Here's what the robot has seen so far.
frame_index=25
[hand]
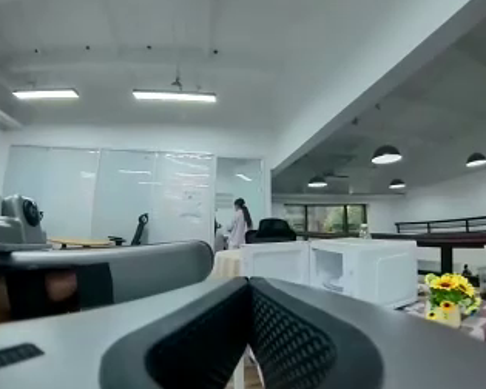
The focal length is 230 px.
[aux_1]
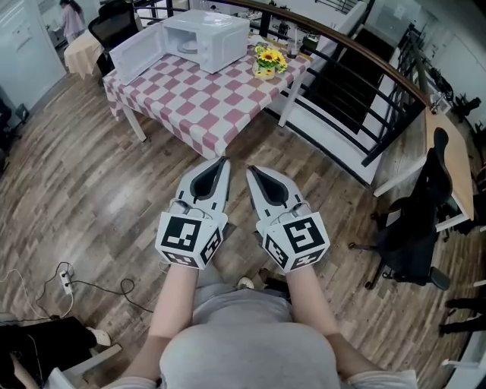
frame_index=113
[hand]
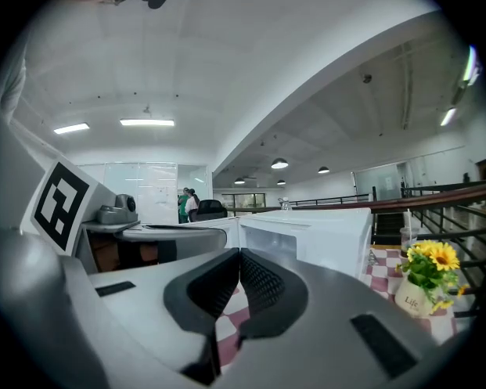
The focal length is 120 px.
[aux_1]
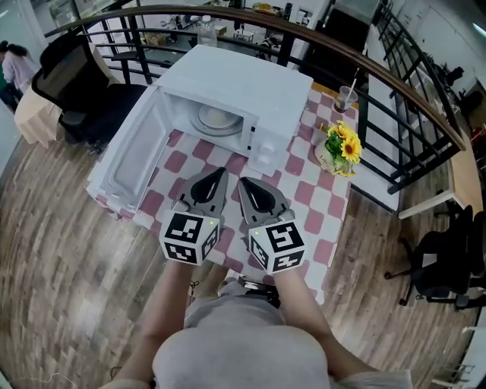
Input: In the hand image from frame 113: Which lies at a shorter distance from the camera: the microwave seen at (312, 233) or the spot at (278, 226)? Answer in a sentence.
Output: Measured from the camera, the closer of the microwave seen at (312, 233) and the spot at (278, 226) is the microwave seen at (312, 233).
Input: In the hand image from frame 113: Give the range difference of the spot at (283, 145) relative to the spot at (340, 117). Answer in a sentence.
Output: The difference in camera distance, the spot at (283, 145) minus the spot at (340, 117), is 1.64 m.
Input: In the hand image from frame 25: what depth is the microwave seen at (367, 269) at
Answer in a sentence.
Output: The z-distance from the camera to the microwave seen at (367, 269) is 0.74 m.
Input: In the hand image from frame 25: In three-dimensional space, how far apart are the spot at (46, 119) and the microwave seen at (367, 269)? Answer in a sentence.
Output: The Euclidean distance from the spot at (46, 119) to the microwave seen at (367, 269) measures 5.86 m.
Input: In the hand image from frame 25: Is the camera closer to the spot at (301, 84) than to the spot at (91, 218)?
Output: yes
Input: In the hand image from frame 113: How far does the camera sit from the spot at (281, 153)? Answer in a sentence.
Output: The spot at (281, 153) appears at a camera distance of 4.51 m.
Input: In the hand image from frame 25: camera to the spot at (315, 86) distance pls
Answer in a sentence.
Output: Seen from the camera, the spot at (315, 86) lies at a depth of 2.53 m.
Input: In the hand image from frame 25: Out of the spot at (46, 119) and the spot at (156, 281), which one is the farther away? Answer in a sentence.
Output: Checking the spot at (46, 119) against the spot at (156, 281), the farther from the camera turns out to be the spot at (46, 119).
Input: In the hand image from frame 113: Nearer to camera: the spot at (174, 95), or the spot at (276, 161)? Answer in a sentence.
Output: The spot at (174, 95) and the spot at (276, 161) differ in depth, and the closer of them is the spot at (174, 95).
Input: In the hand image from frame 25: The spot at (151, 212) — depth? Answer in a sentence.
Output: The scene depth at the spot at (151, 212) is 4.11 m.
